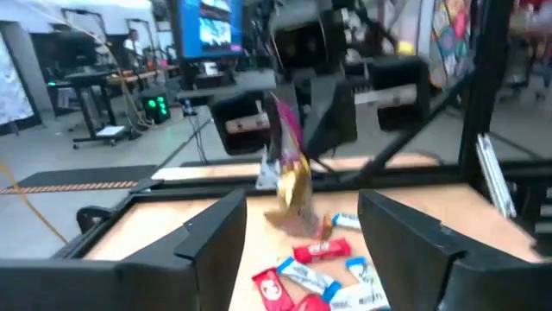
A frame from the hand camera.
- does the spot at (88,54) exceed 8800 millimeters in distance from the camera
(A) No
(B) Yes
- (A)
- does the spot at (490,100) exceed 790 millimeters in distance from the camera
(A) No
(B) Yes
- (A)
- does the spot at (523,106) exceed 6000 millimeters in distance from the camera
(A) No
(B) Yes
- (A)
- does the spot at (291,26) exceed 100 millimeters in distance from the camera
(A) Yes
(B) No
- (A)
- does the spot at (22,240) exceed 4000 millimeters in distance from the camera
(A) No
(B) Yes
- (A)
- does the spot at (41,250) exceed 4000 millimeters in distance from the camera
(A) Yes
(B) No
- (B)
